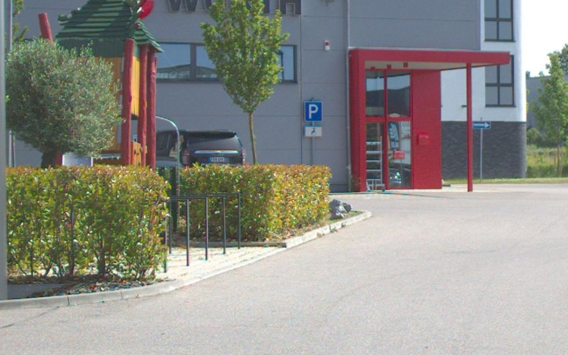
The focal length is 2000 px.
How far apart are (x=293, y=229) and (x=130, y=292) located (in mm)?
11777

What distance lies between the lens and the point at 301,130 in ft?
199

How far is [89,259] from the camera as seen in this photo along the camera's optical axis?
67.2 ft

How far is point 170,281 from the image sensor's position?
20.3m

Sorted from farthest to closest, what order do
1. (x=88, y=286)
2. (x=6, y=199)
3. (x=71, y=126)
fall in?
(x=71, y=126), (x=88, y=286), (x=6, y=199)

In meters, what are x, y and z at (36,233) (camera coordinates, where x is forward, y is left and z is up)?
(20.51, 2.52, -0.57)

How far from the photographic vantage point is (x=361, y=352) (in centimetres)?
1468

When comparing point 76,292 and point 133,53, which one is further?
point 133,53

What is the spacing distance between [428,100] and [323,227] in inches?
1337

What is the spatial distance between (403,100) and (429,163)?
2.29 meters

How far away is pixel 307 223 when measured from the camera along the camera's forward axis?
31.7m

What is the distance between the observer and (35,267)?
21.7 m

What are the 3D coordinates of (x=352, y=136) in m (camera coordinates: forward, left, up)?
(61.24, -2.11, 1.23)

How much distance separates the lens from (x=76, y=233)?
20531 mm

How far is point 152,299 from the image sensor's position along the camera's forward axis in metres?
18.8

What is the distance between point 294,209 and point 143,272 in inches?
380

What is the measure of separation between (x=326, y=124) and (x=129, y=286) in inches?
1638

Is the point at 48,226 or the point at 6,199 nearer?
the point at 6,199

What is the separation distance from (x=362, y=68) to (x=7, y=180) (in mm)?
42959

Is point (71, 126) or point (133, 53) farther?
point (133, 53)

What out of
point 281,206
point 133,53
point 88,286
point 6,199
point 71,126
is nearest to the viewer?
point 6,199

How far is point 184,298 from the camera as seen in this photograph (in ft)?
62.4

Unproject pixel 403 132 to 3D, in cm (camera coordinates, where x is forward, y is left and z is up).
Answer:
(6643, -397, 150)
